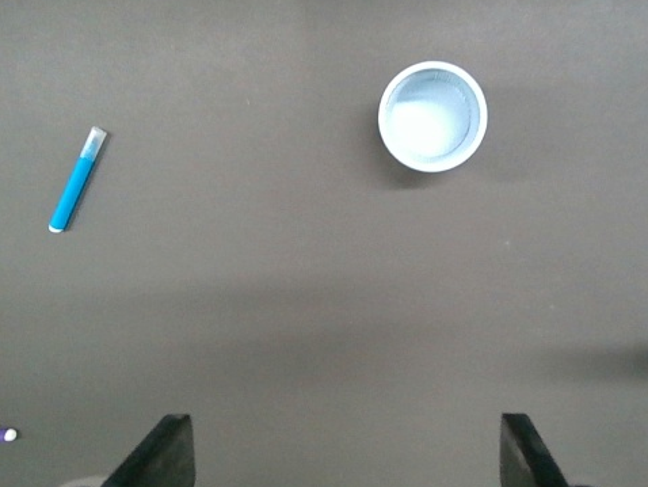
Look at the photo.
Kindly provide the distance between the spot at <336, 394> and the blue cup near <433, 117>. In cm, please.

Approx. 33.5 cm.

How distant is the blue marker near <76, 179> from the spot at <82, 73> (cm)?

Approx. 11.5 cm.

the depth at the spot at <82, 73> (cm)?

Approx. 58.7 cm.

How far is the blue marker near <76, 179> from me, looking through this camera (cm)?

Approx. 61.0 cm.

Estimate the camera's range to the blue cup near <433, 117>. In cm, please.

Approx. 50.5 cm.

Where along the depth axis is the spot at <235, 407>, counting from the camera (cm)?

Approx. 65.0 cm.

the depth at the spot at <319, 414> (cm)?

Approx. 63.2 cm.

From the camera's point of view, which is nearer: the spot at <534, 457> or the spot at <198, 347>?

The spot at <534, 457>.

